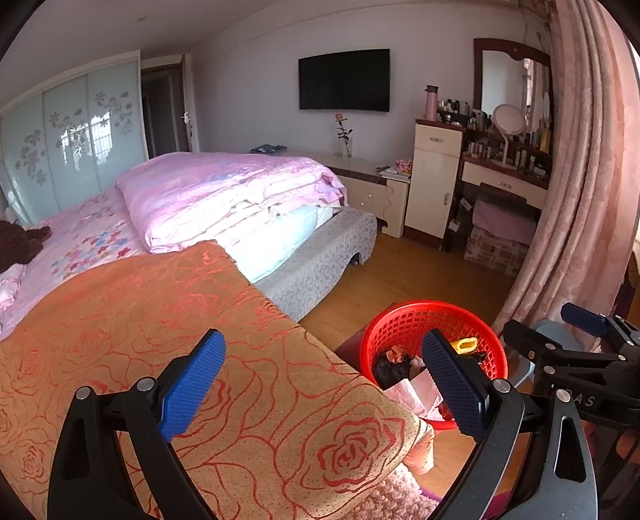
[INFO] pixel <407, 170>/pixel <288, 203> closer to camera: pixel <288, 203>
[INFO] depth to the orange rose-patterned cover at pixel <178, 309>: 28.7cm
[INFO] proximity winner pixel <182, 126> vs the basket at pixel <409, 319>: the basket at pixel <409, 319>
